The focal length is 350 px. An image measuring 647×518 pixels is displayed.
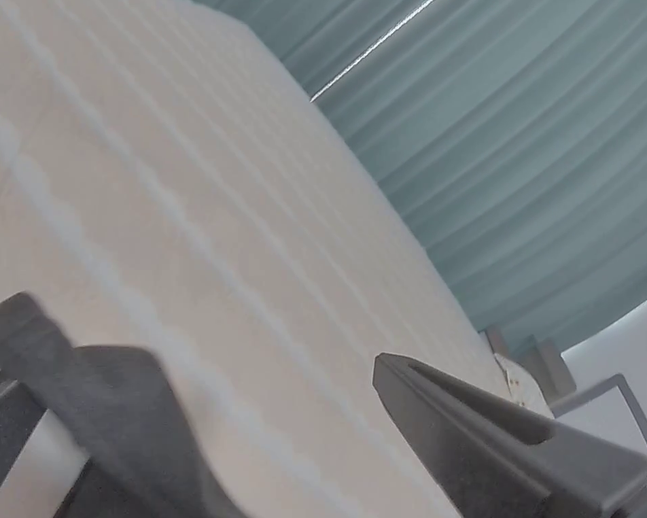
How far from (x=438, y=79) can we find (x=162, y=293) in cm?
135.4

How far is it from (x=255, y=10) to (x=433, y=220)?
3.649 ft

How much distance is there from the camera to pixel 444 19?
44.02 inches

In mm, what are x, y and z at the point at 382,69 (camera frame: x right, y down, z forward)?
(254, -689, 1227)

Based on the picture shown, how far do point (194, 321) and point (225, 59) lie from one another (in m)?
0.501

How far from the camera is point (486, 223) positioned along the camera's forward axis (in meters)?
1.466

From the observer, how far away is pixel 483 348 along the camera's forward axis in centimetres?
119.6

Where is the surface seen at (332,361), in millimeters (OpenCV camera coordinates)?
(9, 85, 297)

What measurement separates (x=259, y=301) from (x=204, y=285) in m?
0.052

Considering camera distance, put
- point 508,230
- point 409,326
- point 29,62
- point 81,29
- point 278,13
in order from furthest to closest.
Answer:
point 508,230
point 278,13
point 409,326
point 81,29
point 29,62

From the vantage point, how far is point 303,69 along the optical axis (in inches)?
49.39

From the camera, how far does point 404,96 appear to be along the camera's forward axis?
1.267 meters

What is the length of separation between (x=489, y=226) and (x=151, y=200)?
150.7cm

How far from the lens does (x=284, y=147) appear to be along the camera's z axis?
0.496m

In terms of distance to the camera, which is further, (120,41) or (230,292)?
(120,41)

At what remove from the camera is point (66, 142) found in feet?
0.508

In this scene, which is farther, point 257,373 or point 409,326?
point 409,326

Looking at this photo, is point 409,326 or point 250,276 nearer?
point 250,276

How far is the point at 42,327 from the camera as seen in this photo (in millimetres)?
105

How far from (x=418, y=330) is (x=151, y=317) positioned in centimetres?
49.3

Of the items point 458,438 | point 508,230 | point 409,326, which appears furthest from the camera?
point 508,230

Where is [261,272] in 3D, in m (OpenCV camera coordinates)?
(-0.046, 0.011, 0.270)

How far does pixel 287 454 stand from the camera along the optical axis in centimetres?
19.9
